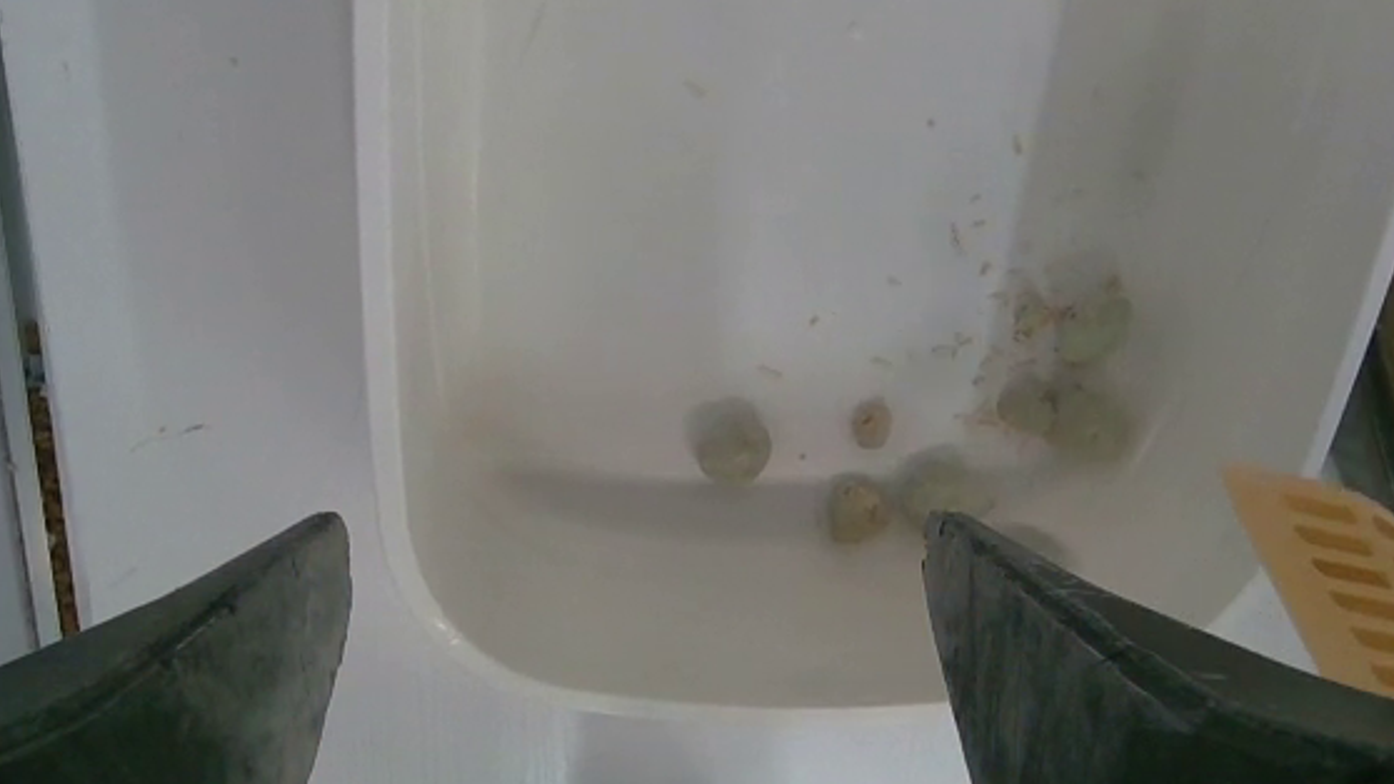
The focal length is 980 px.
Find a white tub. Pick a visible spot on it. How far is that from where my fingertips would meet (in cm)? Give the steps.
Where the fingertips would meet: pixel (634, 535), depth ≈ 14.9 cm
White tub: pixel (733, 98), depth ≈ 35.9 cm
Forward = object depth - fingertip depth = 35.9 - 14.9 = 21.0 cm
Right of the fingertips ≈ 3.3 cm
Down from the fingertips ≈ -13.5 cm
Total distance = √(forward² + right² + down²) = √(21.0² + 3.3² + (-13.5)²) = 25.2 cm
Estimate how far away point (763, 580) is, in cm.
40.6
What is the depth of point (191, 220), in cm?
34.8
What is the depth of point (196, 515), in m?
0.383
